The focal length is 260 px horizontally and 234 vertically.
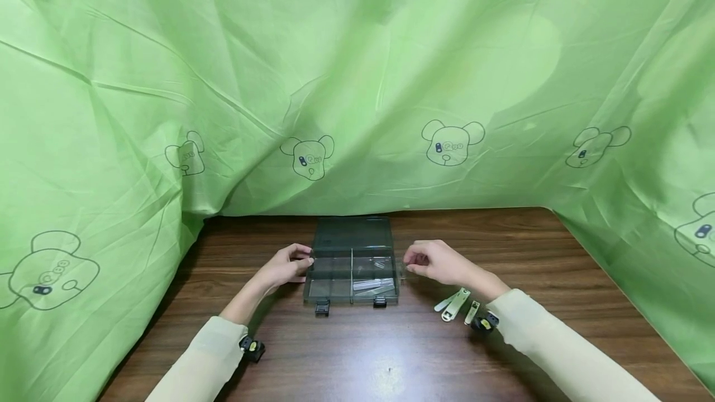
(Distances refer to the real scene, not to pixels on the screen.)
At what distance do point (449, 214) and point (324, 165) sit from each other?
0.41 metres

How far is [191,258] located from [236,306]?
29.8cm

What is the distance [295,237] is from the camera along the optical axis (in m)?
0.71

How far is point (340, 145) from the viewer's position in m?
0.52

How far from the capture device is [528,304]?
38.8 centimetres

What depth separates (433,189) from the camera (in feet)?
2.08

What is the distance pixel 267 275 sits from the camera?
47.9 centimetres

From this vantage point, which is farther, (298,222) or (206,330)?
(298,222)

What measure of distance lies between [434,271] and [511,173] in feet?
1.11

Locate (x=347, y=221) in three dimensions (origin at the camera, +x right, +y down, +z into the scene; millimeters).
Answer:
(-33, 65, 722)

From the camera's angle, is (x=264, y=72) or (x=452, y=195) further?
(x=452, y=195)

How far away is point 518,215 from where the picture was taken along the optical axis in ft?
2.41

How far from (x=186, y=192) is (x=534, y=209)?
36.34 inches

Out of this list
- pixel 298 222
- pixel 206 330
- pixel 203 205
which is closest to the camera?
pixel 206 330

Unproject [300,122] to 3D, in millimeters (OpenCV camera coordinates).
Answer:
(-109, -159, 480)

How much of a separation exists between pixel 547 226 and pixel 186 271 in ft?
3.06

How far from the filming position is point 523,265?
1.972 ft

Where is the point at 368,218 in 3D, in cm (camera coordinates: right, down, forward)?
(2.5, 5.7, 74.0)

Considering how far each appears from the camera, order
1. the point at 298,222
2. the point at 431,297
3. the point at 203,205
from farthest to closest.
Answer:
the point at 298,222 → the point at 203,205 → the point at 431,297

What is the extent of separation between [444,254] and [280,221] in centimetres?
47.7

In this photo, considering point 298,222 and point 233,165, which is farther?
point 298,222

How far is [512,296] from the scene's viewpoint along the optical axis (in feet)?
1.30

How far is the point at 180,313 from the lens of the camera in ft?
1.79
